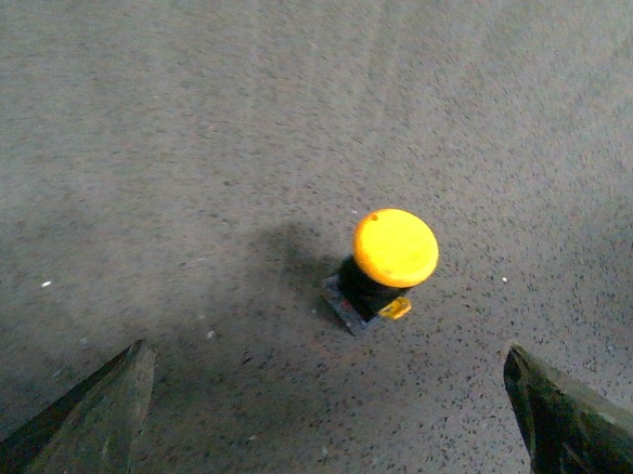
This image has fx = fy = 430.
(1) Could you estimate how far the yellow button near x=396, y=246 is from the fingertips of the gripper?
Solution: Looks like 0.087 metres.
